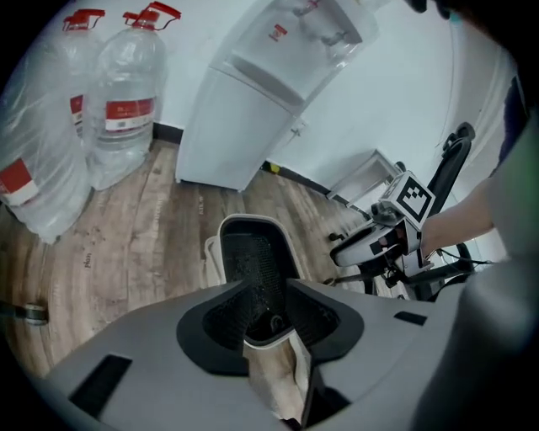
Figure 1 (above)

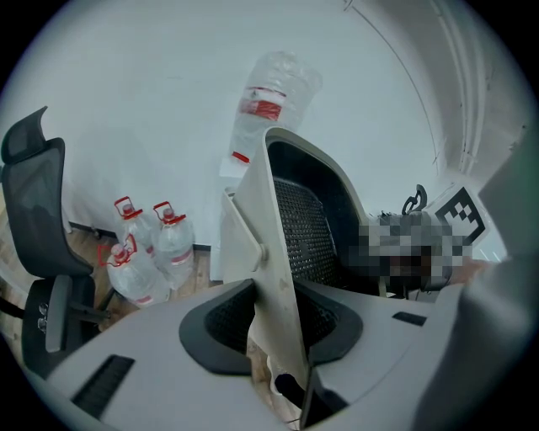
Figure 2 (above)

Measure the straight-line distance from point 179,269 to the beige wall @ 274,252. ~96.9 centimetres
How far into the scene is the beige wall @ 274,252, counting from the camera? ~8.7 centimetres
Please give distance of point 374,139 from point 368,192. ~53.0 centimetres
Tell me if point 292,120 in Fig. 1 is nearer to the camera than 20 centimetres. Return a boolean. false
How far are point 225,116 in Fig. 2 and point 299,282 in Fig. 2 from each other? ~70.0 centimetres
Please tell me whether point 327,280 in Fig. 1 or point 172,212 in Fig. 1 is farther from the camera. point 327,280 in Fig. 1
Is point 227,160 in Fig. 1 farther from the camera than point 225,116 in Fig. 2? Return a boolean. false
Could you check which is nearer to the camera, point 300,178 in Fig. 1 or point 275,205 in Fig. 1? point 275,205 in Fig. 1
